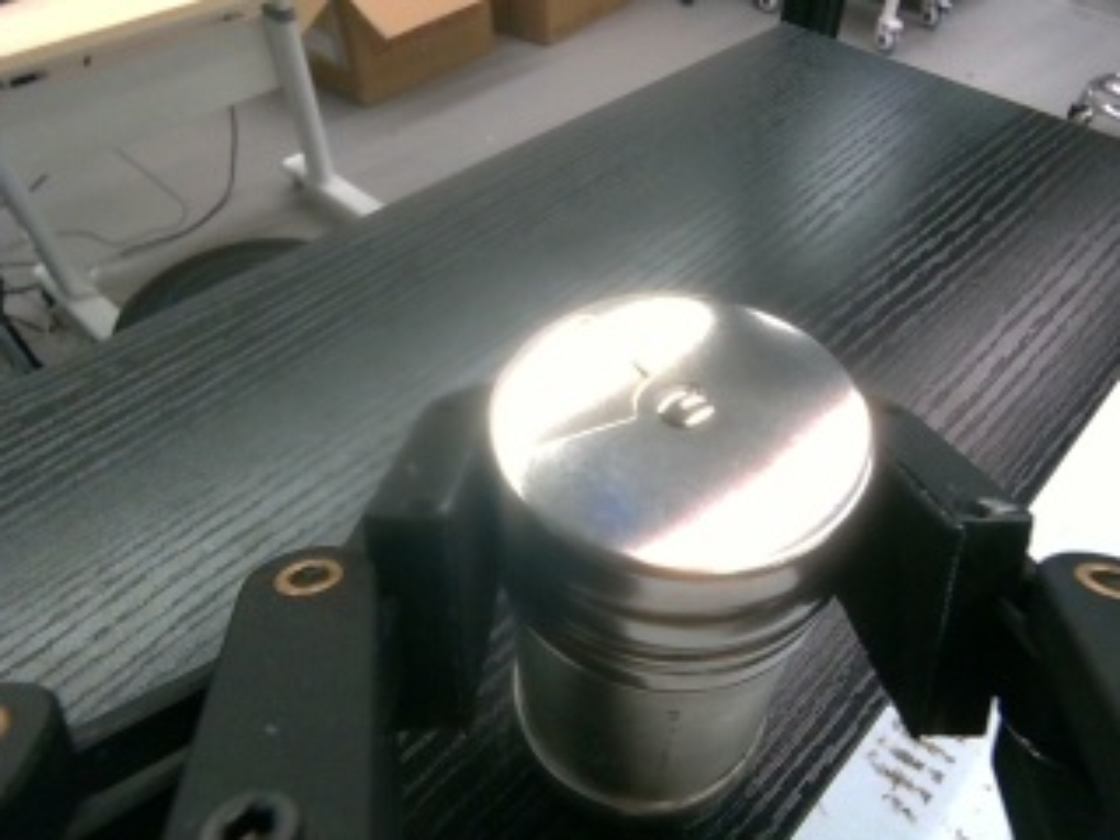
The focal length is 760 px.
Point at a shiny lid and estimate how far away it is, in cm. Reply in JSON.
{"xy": [684, 435], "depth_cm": 6.6}
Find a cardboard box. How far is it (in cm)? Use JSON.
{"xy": [386, 43], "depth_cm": 204.1}
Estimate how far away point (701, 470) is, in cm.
6.4
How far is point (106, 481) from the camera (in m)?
0.170
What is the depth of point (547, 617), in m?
0.070
